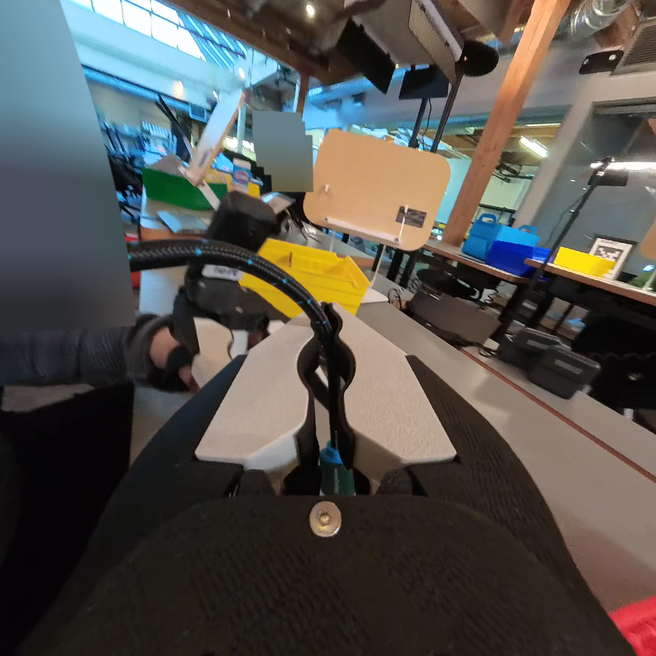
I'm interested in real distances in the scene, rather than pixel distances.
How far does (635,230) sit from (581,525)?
3998 millimetres

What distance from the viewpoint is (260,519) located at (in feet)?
0.164

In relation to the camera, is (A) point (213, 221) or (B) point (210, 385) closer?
(B) point (210, 385)

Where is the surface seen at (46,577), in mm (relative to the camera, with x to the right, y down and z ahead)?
(-234, 207, 228)

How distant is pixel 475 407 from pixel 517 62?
3.362 m

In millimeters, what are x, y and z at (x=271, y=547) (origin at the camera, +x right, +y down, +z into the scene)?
(-10, 37, 47)

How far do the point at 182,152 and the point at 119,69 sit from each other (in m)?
5.080

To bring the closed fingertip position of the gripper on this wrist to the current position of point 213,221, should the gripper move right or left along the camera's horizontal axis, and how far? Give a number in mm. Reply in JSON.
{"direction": "left", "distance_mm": 94}

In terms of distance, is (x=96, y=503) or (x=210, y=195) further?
(x=210, y=195)

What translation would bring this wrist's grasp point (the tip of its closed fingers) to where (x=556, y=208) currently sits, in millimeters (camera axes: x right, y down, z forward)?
(2767, -1431, 3175)

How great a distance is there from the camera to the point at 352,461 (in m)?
0.078

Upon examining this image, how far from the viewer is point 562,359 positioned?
491mm

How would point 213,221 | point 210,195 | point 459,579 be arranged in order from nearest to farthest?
point 459,579, point 213,221, point 210,195

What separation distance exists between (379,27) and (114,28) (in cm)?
688.7

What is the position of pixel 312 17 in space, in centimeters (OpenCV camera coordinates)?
(-26.7, -521.9, 462.7)

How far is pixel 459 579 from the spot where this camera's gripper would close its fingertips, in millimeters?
124

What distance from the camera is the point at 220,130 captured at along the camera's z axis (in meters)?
0.642

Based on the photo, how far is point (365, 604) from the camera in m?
0.041

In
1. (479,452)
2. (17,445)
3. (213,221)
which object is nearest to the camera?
(479,452)

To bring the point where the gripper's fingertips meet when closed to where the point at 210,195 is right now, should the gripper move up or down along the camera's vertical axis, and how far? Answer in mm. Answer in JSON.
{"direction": "up", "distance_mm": 352}

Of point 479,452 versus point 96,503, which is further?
point 96,503

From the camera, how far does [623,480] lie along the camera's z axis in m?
0.355

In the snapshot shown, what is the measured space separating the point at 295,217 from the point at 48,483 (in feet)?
2.973

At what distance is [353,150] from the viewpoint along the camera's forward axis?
70.4 cm

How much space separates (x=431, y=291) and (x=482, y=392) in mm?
408

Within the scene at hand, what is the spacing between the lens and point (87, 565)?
0.157ft

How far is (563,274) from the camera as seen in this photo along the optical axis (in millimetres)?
1425
